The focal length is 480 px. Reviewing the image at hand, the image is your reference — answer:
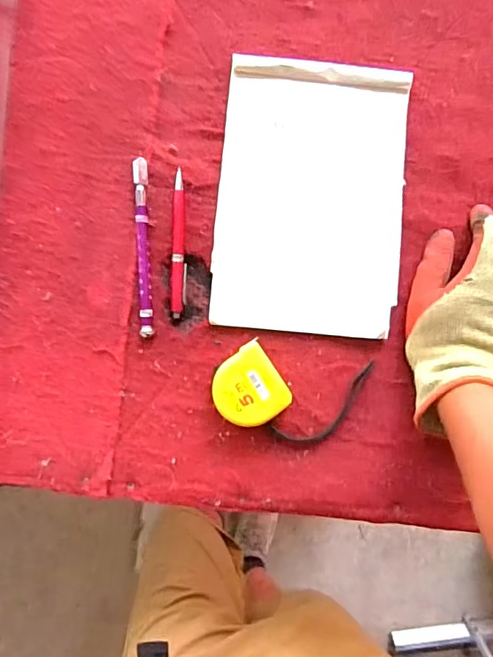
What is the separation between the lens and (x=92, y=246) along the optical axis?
0.471 metres

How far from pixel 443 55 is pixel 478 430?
37.5cm

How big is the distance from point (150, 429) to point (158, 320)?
0.349 ft

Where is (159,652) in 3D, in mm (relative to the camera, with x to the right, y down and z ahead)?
(-87, 323, 482)

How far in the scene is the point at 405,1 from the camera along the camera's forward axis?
19.26 inches

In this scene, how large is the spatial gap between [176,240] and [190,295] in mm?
55

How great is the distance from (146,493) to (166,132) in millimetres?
353

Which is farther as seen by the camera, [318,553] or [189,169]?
[318,553]

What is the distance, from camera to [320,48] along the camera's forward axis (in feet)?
1.590

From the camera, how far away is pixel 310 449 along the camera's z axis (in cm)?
47.7

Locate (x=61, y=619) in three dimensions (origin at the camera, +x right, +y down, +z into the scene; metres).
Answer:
(-0.518, 0.819, 1.361)

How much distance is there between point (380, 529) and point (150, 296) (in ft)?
3.867

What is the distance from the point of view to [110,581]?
1.390 metres

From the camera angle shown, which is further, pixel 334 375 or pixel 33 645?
pixel 33 645

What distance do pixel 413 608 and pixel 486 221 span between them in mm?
1306

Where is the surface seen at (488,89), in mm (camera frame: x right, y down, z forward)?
(247, -245, 496)

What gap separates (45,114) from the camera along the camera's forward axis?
1.535 feet

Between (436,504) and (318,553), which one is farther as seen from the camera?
(318,553)

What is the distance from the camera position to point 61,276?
1.538 ft

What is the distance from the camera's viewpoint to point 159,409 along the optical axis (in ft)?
1.546

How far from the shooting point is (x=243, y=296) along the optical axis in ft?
1.558
